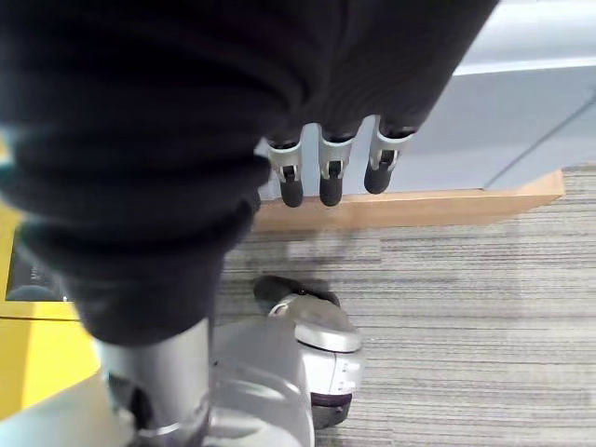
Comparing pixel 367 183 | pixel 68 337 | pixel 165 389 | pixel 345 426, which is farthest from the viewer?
pixel 345 426

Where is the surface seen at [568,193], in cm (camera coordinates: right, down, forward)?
(58.1, -9.1, 59.8)

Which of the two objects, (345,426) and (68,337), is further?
(345,426)

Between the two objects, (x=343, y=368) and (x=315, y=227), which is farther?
(x=315, y=227)

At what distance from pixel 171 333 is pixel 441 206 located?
50.9 cm

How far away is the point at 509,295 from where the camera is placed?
22.90 inches

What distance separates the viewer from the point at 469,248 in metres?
0.607

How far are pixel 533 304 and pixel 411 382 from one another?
0.921 feet

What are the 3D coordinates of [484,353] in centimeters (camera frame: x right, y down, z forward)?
(38.9, 22.4, 57.1)

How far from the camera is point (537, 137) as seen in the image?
26.1 cm

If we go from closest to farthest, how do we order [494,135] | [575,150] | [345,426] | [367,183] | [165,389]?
[165,389] < [367,183] < [494,135] < [575,150] < [345,426]

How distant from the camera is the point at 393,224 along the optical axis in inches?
23.99

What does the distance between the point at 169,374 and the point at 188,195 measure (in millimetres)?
44

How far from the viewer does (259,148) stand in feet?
0.515

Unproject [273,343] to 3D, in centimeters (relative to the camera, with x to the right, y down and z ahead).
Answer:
(-0.7, 7.2, 20.2)

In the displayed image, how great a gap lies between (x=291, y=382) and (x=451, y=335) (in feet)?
1.833

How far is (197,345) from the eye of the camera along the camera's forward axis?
0.072 meters

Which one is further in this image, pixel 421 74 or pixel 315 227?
pixel 315 227

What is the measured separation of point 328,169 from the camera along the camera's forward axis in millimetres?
172

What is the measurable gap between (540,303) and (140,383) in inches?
29.05

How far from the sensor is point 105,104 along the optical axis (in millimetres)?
44

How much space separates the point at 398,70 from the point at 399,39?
1.2 cm

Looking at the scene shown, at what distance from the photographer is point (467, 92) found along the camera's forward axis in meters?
0.181
